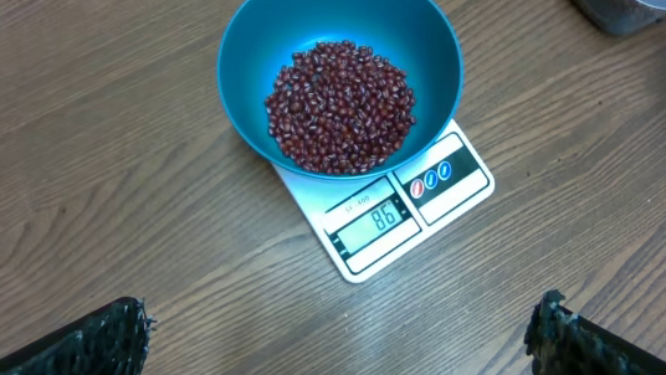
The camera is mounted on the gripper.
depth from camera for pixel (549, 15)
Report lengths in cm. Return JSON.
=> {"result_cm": 40.2}
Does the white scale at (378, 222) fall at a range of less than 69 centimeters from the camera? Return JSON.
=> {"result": true}
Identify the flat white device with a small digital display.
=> a digital kitchen scale
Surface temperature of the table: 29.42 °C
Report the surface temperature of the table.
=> 29.42 °C
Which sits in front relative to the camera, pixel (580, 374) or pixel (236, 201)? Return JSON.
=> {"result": "pixel (580, 374)"}
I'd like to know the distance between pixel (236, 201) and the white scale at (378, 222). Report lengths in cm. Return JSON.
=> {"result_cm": 12.4}
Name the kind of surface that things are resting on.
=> a brown wood-grain tabletop
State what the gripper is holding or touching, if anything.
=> nothing
